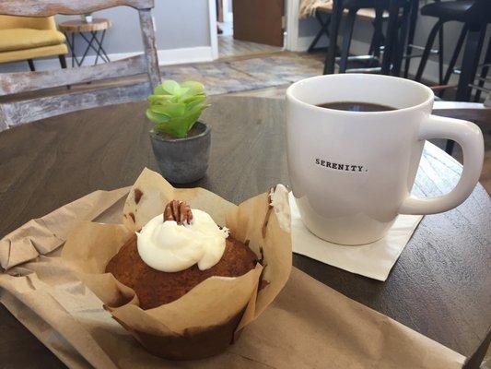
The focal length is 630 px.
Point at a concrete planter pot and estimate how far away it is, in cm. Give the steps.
Pixel: (183, 154)
Edges: (158, 166), (210, 140)
Span in the image = √((210 − 158)² + (166 − 140)²) = 58 px
True span ≈ 4.6 cm
Depth = focal length × true span / span in the image = 630 × 4.6 / 58 = 50.0 cm
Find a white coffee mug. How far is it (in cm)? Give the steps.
Pixel: (368, 155)
Edges: (288, 159), (482, 148)
Span in the image = √((482 − 288)² + (159 − 148)²) = 194 px
True span ≈ 12.4 cm
Depth = focal length × true span / span in the image = 630 × 12.4 / 194 = 40.3 cm
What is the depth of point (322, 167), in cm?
40.3
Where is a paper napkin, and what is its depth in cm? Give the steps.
Pixel: (355, 255)
Edges: (292, 242), (403, 249)
Span in the image = √((403 − 292)² + (249 − 242)²) = 111 px
True span ≈ 7.4 cm
Depth = focal length × true span / span in the image = 630 × 7.4 / 111 = 42.0 cm
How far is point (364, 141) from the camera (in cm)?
38.5
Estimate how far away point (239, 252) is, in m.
0.38
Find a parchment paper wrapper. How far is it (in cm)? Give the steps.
Pixel: (205, 300)
Edges: (62, 257), (288, 272)
Span in the image = √((288 − 62)² + (272 − 257)²) = 226 px
True span ≈ 12.7 cm
Depth = focal length × true span / span in the image = 630 × 12.7 / 226 = 35.4 cm
